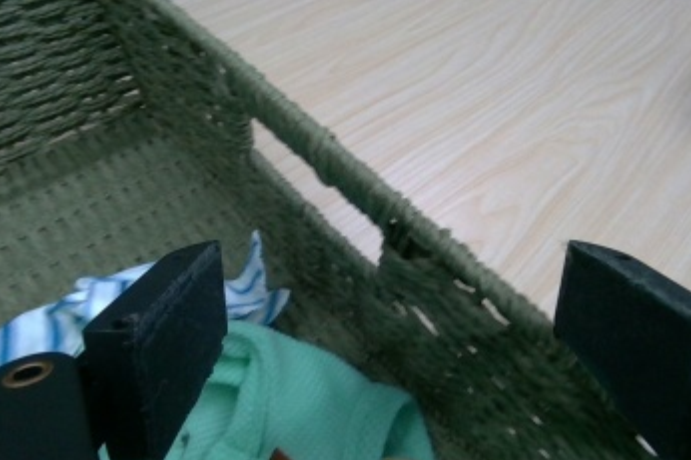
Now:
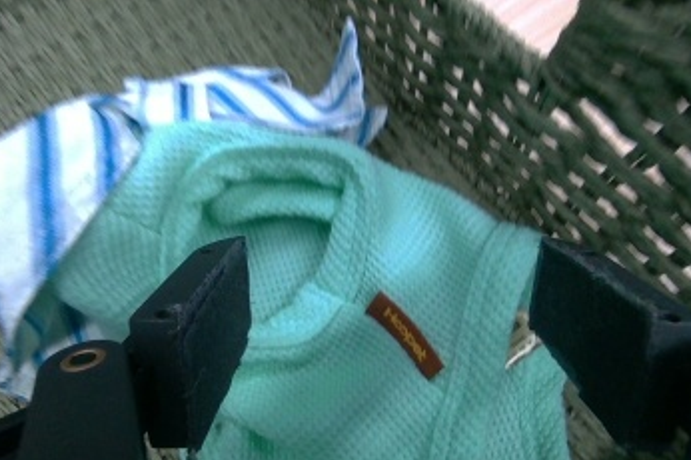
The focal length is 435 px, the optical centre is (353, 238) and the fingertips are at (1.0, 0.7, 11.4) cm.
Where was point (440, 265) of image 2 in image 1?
[327, 420]
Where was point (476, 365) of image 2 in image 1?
out of view
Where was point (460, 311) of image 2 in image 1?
out of view
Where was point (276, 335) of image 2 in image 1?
out of view
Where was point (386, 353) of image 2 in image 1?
out of view
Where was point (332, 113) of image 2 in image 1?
[244, 296]
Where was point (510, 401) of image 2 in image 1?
out of view
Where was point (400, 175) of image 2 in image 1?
[297, 345]
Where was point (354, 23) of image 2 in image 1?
[260, 232]
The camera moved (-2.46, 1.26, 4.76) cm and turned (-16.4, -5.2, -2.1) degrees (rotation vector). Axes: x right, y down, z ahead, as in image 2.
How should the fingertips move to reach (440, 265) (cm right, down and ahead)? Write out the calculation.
In image 1: (327, 420)
Lens distortion: small
With the camera's turn undone = (327, 420) rotated by (16.4, 5.2, 2.1) degrees = (363, 286)
Shift in x = 363 − 440 = -77 px
Pixels from centre = 363 − 353 = 10 px
Depth = (focal length × move right − pixels from centre × move ahead) / shift = (435 × (-2.46) − 10 × 4.76) / (-77) = (-1070.1 − 47.6) / (-77) = -1117.7 / (-77) = 14.5 cm
Right of the camera = (x − centre x) × depth / focal length = (440 − 353) × 14.5 / 435 = 2.9 cm
Down from the camera = (y − centre y) × depth / focal length = (265 − 238) × 14.5 / 435 = 0.9 cm
From the fingertips = (right, down, depth) − fingertips = (2.9, 0.9, 14.5) − (1.0, 0.7, 11.4) = (1.9, 0.2, 3.1) cm
Between the fingers? no
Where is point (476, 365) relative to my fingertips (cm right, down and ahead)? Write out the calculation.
In image 1: out of view, so can't triangulate
Depth by eye ≈ 13.2 cm
Right of the camera = (x − centre x) × depth / focal length = (476 − 353) × 13.2 / 435 = 3.7 cm
Down from the camera = (y − centre y) × depth / focal length = (365 − 238) × 13.2 / 435 = 3.9 cm
From the fingertips = (right, down, depth) − fingertips = (3.7, 3.9, 13.2) − (1.0, 0.7, 11.4) = (2.7, 3.2, 1.8) cm
Between the fingers? no
